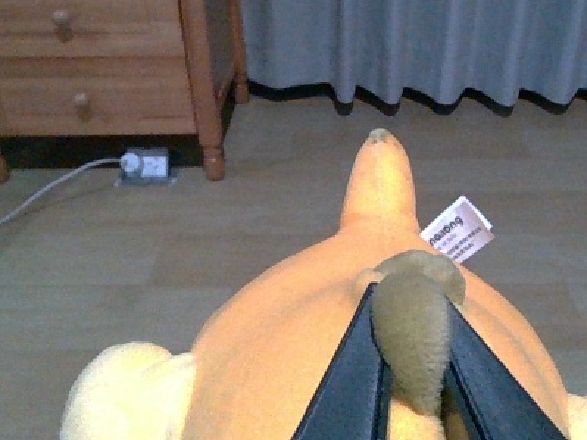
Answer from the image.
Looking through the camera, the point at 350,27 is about 1.227 m away.
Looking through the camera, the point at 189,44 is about 0.944 m away.
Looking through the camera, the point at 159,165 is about 1.125 m away.
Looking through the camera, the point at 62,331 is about 0.875 m away.
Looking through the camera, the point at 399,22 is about 1.211 m away.
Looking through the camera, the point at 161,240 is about 1.032 m away.
